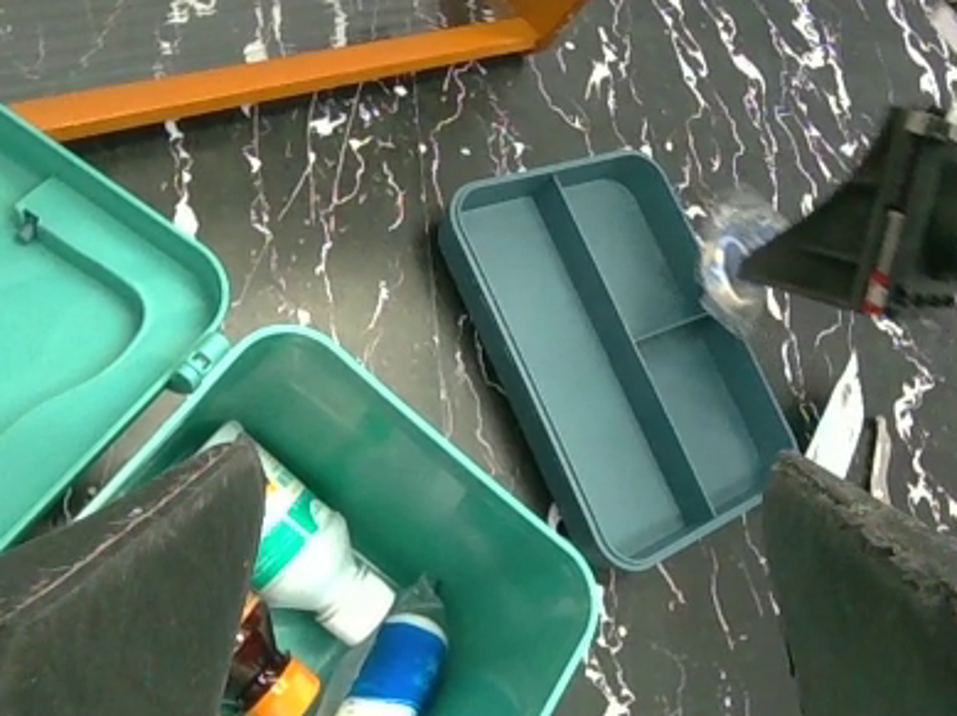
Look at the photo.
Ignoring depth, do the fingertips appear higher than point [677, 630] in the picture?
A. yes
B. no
A.
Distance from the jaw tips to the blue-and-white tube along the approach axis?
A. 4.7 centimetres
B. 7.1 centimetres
A.
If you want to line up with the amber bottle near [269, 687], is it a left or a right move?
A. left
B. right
A.
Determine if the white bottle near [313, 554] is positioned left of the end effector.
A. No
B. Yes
B.
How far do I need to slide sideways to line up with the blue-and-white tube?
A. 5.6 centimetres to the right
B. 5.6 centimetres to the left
B.
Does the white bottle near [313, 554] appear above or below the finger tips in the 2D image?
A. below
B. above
A.
